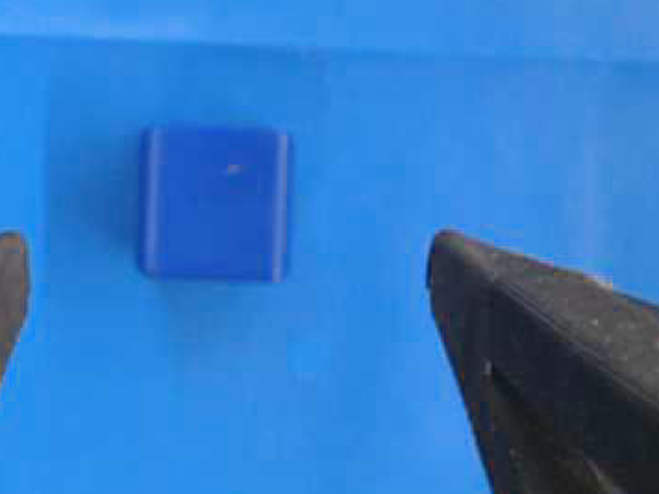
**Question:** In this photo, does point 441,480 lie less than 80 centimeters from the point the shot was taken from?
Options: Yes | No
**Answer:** Yes

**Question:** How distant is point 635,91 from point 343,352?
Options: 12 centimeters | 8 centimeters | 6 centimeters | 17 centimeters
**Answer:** 12 centimeters

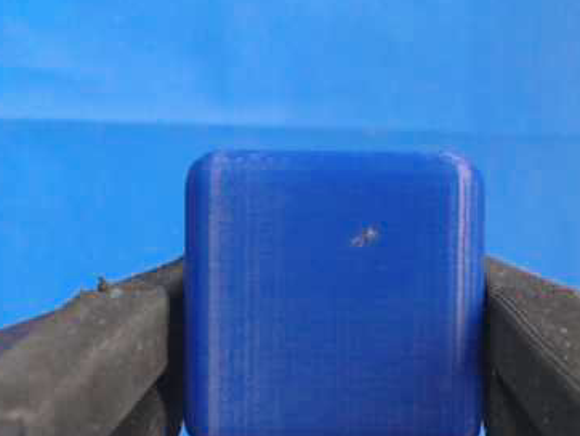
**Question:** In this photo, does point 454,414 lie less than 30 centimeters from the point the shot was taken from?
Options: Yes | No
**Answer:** Yes

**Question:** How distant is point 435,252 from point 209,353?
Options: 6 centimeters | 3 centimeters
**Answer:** 3 centimeters

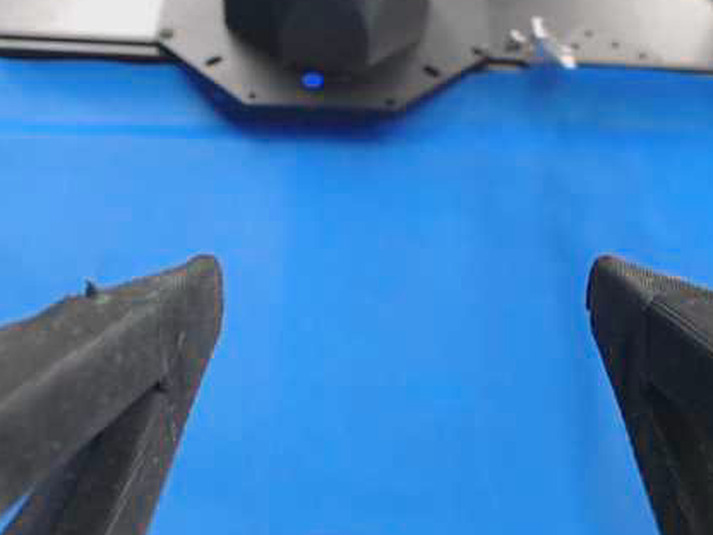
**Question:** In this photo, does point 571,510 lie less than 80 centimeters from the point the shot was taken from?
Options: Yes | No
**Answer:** Yes

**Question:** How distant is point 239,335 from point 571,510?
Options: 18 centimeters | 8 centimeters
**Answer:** 18 centimeters

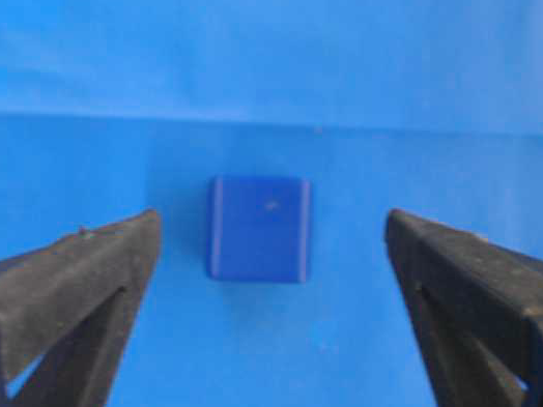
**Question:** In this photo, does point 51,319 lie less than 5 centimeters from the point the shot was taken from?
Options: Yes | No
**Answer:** No

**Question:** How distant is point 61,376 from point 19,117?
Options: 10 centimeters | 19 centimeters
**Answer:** 19 centimeters

